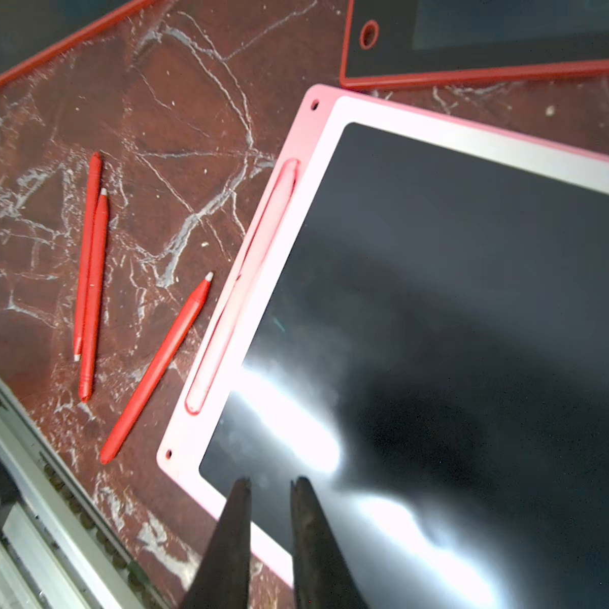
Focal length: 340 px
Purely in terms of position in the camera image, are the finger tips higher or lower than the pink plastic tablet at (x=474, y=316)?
Lower.
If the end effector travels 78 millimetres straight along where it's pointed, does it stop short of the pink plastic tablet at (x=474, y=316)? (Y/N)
N.
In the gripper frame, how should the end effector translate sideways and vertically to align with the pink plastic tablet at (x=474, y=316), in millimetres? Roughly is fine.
Right by 75 millimetres, up by 27 millimetres.
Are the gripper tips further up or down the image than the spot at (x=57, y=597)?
Up.
